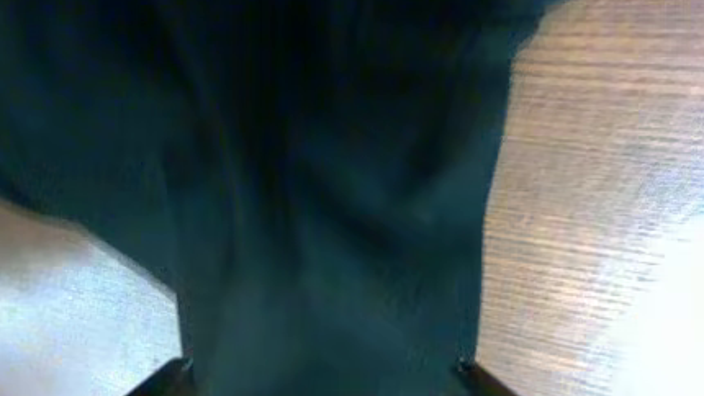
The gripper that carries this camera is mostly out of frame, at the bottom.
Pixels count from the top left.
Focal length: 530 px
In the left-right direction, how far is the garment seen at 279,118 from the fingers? 0.4 in left.
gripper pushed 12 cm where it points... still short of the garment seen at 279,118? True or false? False.
